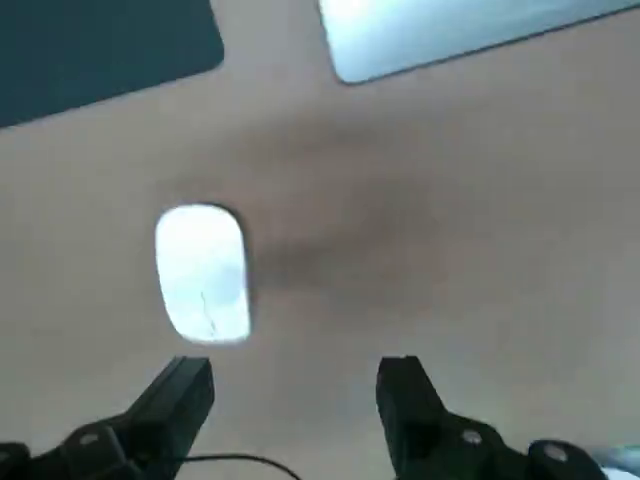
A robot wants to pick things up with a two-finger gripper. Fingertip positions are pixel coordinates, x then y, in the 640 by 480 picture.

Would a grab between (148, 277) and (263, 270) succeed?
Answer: Yes

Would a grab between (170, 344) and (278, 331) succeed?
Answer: No

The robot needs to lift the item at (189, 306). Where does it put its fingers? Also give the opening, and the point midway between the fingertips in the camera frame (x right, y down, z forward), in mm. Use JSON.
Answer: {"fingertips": [[148, 275], [263, 275]], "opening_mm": 83, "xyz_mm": [-84, 23, 279]}

